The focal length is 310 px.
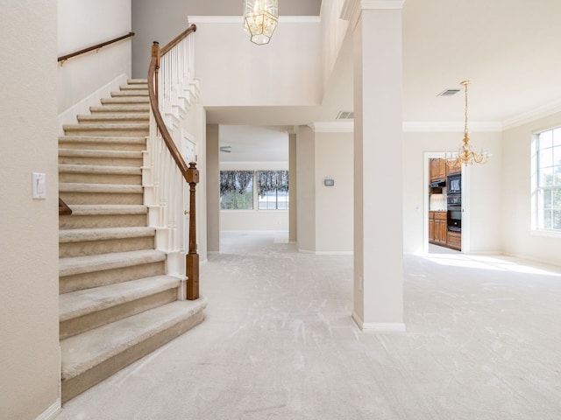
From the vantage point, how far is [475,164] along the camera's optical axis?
21.3ft

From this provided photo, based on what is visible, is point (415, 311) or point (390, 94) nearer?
point (390, 94)

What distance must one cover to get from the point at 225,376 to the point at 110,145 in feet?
9.63

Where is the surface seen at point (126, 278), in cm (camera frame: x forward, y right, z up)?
(249, -122, -55)

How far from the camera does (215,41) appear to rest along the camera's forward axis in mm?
5191

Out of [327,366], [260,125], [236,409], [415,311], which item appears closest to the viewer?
[236,409]

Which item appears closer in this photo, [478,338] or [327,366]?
[327,366]

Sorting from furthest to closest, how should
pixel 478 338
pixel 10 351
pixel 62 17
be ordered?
1. pixel 62 17
2. pixel 478 338
3. pixel 10 351

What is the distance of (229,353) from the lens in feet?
6.93

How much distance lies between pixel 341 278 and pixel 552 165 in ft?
14.4

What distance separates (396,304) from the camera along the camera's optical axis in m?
2.46

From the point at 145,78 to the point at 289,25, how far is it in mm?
2878

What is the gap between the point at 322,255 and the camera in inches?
245

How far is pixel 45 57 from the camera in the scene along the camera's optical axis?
1411 mm

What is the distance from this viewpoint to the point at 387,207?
244 centimetres

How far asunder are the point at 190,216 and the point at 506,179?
651 cm

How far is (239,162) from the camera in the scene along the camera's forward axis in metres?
12.9

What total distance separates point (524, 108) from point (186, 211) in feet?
19.8

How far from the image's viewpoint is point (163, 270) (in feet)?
9.04

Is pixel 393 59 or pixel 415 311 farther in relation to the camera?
pixel 415 311

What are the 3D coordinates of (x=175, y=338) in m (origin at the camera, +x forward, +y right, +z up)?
(2.31, -0.77, -0.95)

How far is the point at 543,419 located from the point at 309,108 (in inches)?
192

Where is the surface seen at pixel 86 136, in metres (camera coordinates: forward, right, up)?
(3.57, -2.22, 0.84)
